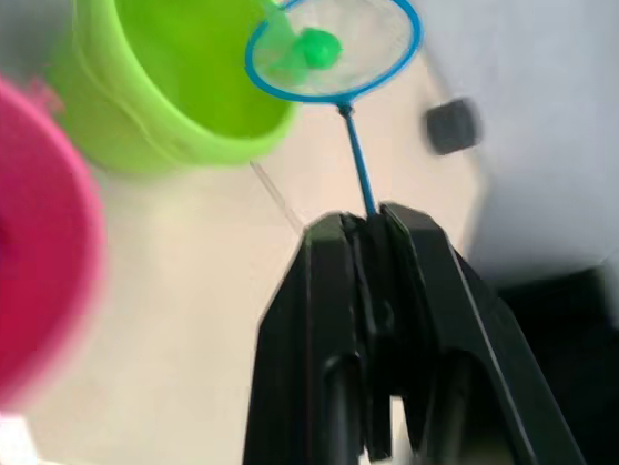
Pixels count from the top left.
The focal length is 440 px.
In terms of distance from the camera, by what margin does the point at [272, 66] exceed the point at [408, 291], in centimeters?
12.8 cm.
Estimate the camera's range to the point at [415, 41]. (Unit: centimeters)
18.1 cm.
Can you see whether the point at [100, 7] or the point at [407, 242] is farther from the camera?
The point at [100, 7].
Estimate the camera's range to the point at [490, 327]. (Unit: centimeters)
6.0 cm.
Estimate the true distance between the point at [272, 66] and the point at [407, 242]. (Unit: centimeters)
14.8 cm.
